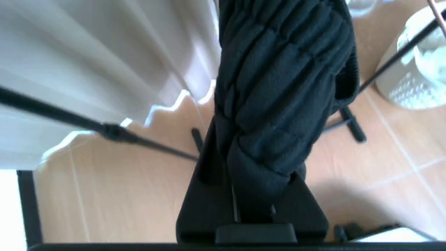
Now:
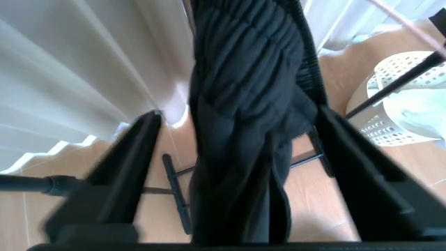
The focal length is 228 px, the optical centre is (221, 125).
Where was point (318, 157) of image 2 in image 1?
[346, 124]
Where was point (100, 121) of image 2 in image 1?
[133, 100]
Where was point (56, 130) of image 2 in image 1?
[95, 110]
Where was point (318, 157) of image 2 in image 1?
[346, 123]
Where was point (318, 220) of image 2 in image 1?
[346, 185]
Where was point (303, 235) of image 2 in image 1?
[330, 201]
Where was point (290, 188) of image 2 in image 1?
[317, 155]
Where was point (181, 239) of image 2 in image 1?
hidden
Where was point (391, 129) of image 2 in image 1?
[425, 86]
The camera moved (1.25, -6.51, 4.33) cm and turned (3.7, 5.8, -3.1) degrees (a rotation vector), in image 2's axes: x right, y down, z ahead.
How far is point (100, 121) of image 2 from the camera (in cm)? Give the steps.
Same point in image 1: (133, 100)
Lens distortion: small
Without the rotation = (133, 100) rotated by (-3.7, -5.8, 3.1) degrees = (107, 108)
Parallax in y = 108 - 121 = -13 px
Pixels from centre = 108 - 125 = -17 px
Depth = (focal length * move down - pixels from centre * move ahead) / parallax = (228 * (-6.51) - (-17) * 4.33) / (-13) = (-1484.28 - (-73.61)) / (-13) = -1410.67 / (-13) = 108.5 cm
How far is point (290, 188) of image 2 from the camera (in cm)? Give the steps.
Same point in image 1: (317, 155)
Lens distortion: small
Without the rotation = (317, 155) rotated by (-3.7, -5.8, 3.1) degrees = (290, 173)
Parallax in y = 173 - 188 = -15 px
Pixels from centre = 173 - 125 = 48 px
Depth = (focal length * move down - pixels from centre * move ahead) / parallax = (228 * (-6.51) - 48 * 4.33) / (-15) = (-1484.28 - 207.84) / (-15) = -1692.12 / (-15) = 112.8 cm
